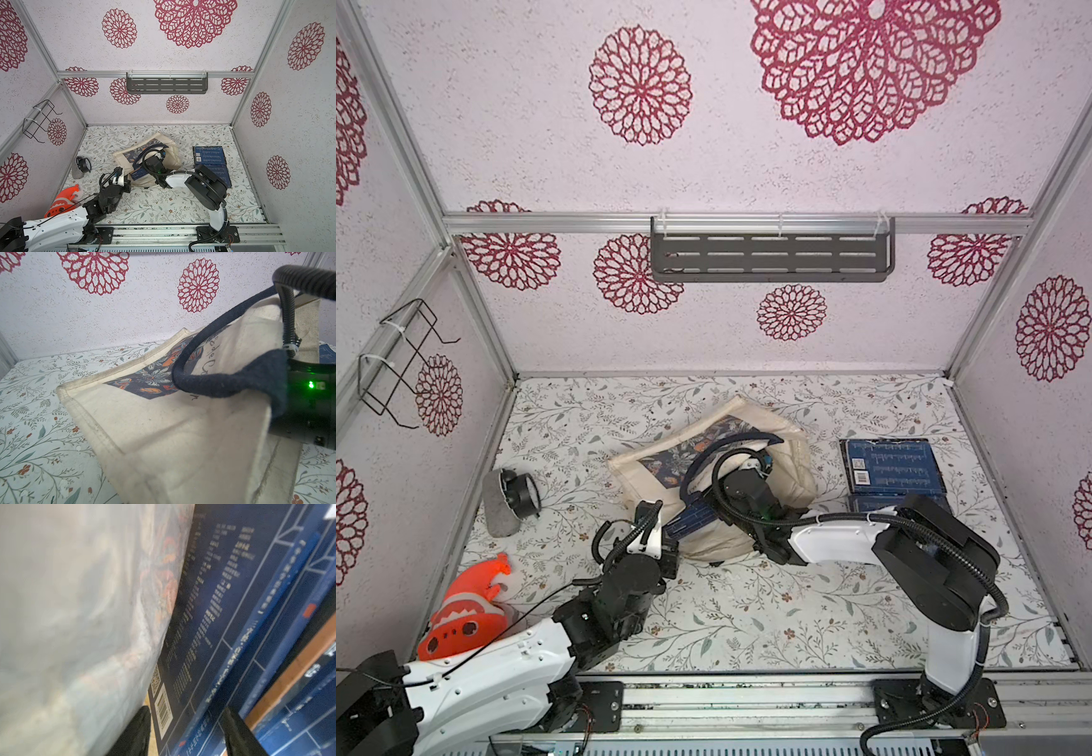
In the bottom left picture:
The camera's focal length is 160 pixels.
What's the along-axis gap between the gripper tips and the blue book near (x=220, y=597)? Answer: approximately 2.4 cm
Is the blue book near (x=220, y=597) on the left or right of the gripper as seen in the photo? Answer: right
